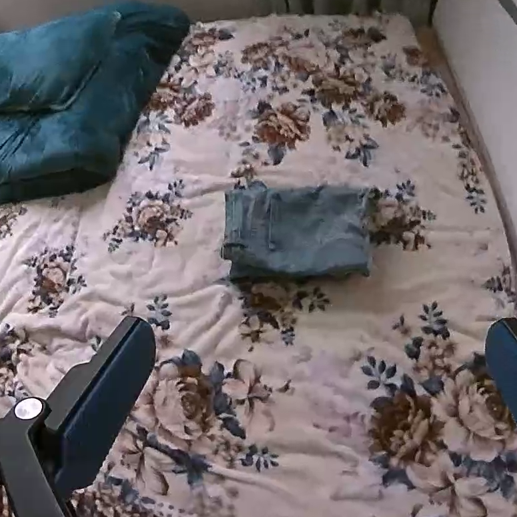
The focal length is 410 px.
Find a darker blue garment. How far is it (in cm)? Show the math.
Position in the image: (289, 231)
Endpoints: (225, 232), (365, 228)
Size in the image = √((365 - 225)² + (232 - 228)²) = 140 px
Actual size ≈ 29.3 cm
Distance = focal length × actual size / size in the image = 410 × 29.3 / 140 = 85.8 cm
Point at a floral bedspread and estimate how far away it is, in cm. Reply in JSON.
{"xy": [319, 445], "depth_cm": 67.8}
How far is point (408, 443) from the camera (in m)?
0.67
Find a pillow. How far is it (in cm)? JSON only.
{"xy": [38, 69], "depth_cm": 108.9}
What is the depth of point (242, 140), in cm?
115.2
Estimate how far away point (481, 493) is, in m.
0.59
